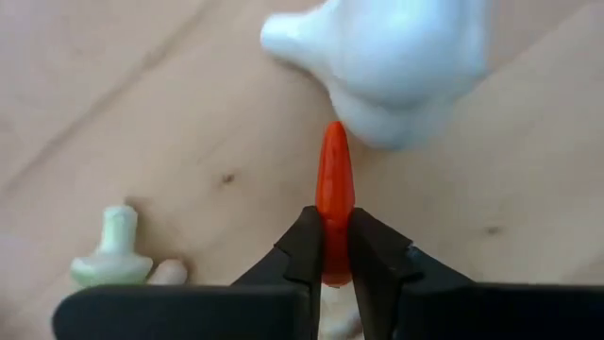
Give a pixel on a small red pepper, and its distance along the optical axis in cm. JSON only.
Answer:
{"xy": [335, 184], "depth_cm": 9.8}

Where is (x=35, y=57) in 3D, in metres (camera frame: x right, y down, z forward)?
(-0.116, -0.050, 0.130)

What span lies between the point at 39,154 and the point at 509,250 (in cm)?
21.5

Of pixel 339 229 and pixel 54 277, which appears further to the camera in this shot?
pixel 54 277

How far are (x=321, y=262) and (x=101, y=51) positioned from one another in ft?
0.416

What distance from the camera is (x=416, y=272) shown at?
2.44 inches

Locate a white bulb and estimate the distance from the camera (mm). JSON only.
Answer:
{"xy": [387, 57], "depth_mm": 78}

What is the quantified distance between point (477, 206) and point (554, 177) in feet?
0.112

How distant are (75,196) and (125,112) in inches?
1.83

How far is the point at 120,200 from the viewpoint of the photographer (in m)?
0.139

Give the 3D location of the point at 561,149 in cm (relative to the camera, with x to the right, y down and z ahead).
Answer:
(10.8, -1.0, 12.7)

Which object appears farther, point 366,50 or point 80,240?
point 80,240

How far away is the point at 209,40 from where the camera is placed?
0.414 feet

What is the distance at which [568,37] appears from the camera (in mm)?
120

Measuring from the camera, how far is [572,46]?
120mm

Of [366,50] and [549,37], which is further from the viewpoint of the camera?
[549,37]

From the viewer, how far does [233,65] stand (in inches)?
5.01

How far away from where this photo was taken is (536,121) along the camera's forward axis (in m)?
0.125

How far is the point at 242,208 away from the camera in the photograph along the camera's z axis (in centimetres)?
13.7
